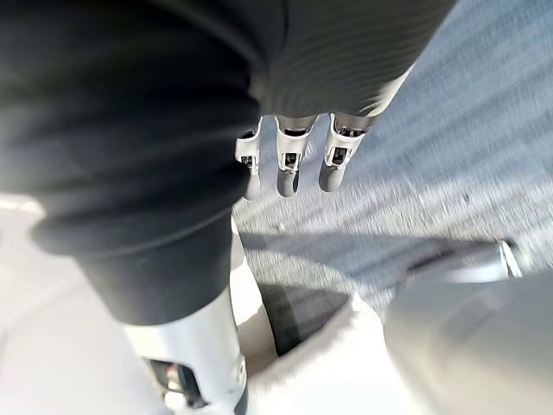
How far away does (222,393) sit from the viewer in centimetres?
8.2

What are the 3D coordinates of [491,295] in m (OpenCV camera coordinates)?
(0.143, 0.050, 0.168)

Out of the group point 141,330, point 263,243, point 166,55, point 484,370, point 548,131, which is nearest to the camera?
point 166,55

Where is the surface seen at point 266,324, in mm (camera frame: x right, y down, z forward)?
(-9, 247, 605)

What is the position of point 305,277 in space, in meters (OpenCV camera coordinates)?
(0.082, 0.137, 0.608)

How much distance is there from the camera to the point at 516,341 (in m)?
0.133

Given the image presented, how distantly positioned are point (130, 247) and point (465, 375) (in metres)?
0.186

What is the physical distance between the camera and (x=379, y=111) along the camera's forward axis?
11.3cm

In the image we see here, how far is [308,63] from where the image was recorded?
0.069 metres

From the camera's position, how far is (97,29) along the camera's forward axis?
37 mm

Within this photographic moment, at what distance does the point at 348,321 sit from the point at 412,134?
1.327 feet

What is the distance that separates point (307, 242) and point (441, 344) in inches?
17.74

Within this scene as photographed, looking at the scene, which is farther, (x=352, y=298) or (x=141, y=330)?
(x=352, y=298)

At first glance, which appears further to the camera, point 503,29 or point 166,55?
point 503,29

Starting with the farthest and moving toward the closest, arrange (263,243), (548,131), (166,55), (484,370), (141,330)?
(263,243) → (548,131) → (484,370) → (141,330) → (166,55)

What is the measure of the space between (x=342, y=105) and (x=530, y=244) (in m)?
0.544

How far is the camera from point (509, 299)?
15.8 centimetres

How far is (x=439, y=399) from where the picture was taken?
16.0 cm

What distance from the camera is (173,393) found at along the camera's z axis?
2.98 inches

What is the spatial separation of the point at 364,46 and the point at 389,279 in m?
0.536

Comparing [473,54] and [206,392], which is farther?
[473,54]

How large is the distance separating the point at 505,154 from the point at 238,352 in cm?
59.9

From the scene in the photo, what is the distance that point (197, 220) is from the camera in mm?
60
